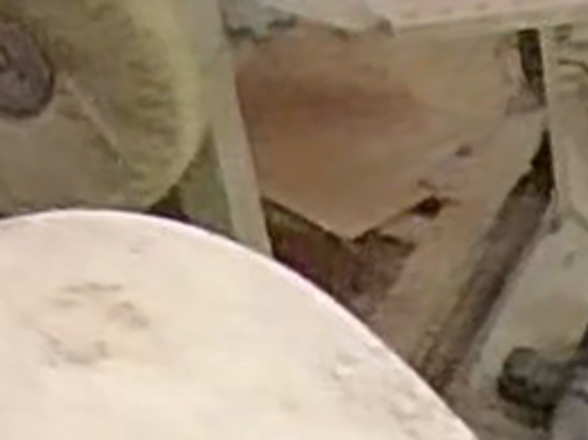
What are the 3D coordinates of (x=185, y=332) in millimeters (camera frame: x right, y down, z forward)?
(-32, 33, 507)

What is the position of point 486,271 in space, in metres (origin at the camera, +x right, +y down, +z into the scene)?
(0.206, 0.055, 1.904)

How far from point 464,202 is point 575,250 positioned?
0.191 metres

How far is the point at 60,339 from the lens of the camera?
50.2 centimetres

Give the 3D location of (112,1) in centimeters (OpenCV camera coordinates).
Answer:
(-10.4, -12.6, 99.2)

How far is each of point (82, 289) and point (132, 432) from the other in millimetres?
61

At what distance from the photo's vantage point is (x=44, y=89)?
1.057m

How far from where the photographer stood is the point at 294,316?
0.523 meters

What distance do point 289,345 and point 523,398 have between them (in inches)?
50.27

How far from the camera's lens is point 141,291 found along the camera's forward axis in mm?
521

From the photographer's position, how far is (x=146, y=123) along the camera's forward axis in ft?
3.393

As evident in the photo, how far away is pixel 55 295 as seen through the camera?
1.695 feet

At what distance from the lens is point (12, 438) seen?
1.547 feet

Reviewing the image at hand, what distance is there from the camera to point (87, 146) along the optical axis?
106.9 cm

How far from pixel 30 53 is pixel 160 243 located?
1.742ft

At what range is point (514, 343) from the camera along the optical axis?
5.904 feet
